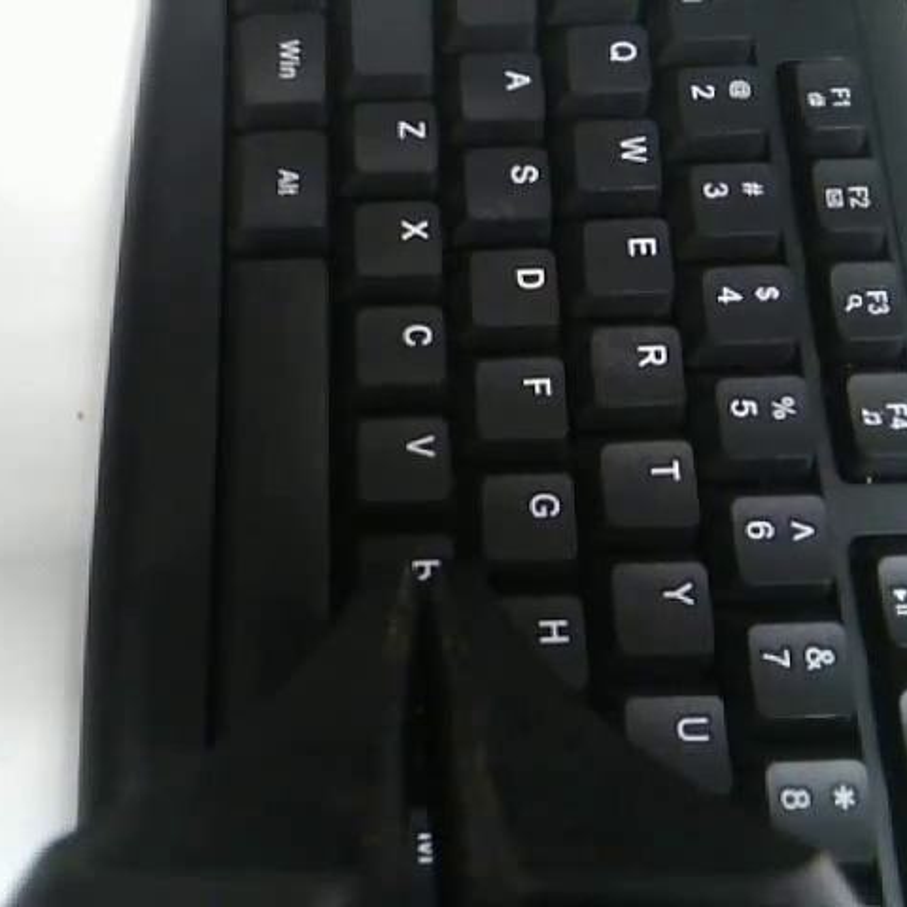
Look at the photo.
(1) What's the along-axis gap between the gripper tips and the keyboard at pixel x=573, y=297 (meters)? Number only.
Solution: 0.050
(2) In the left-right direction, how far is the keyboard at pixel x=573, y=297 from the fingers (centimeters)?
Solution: right 2.6
